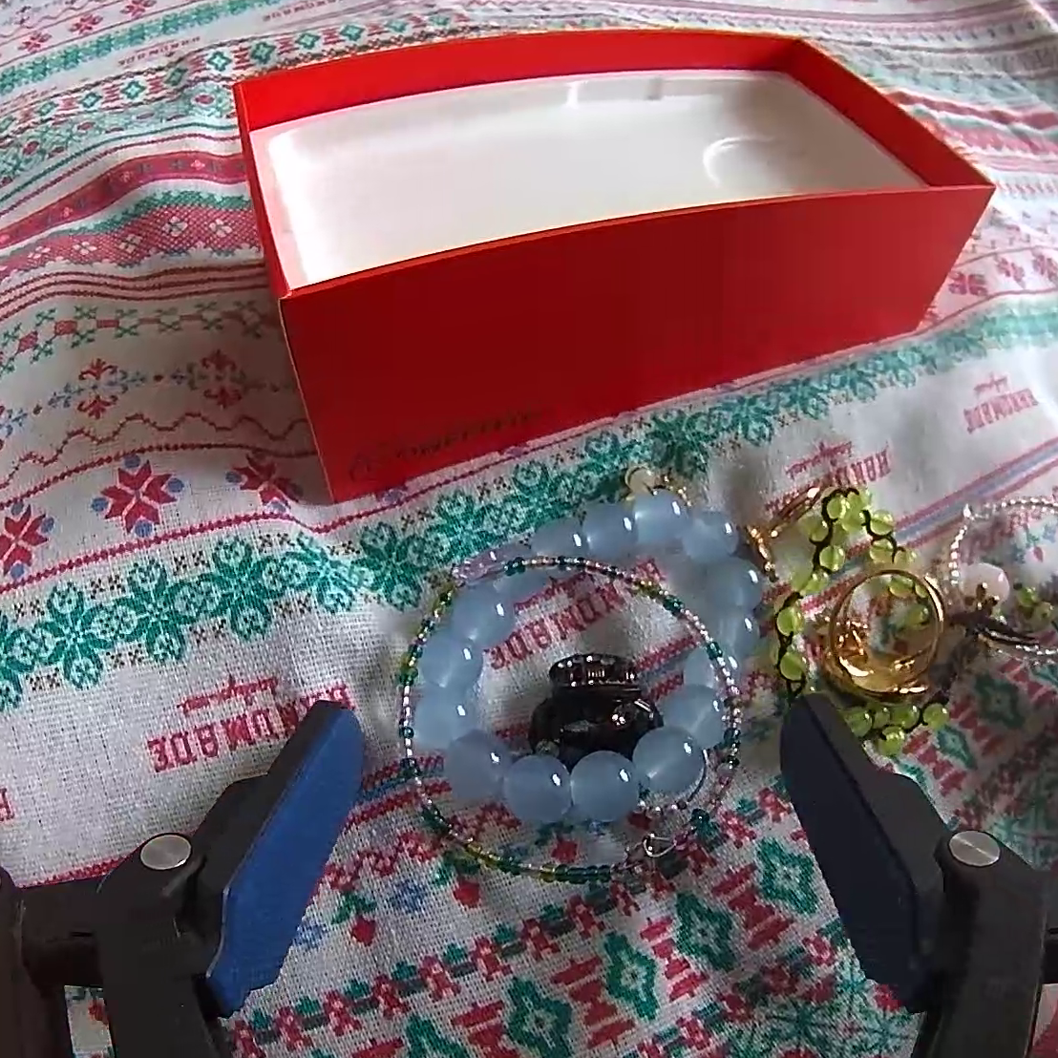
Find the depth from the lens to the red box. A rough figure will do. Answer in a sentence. From where the picture was taken, the red box is about 120 mm away.
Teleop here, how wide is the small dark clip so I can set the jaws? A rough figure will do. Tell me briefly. The small dark clip measures 21 mm across.
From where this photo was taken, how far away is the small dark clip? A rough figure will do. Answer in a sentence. The distance between the lens and the small dark clip is 119 mm.
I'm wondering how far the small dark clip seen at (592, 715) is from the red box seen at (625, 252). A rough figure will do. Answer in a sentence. The straight-line distance between the red box and the small dark clip is 82 mm.
